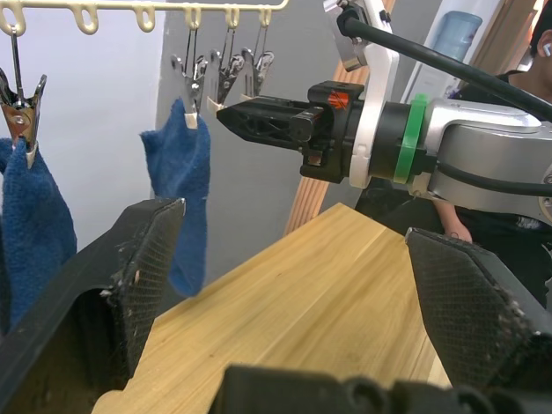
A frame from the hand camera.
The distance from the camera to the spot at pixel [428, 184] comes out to 215 millimetres.
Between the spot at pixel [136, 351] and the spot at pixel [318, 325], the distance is 355 millimetres.
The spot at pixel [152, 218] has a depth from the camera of 78 millimetres.
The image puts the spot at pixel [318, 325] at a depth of 402 millimetres.
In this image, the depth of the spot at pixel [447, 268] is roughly 86 millimetres.
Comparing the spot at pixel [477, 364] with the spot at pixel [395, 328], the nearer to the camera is the spot at pixel [477, 364].
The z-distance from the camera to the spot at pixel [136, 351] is 72 millimetres.
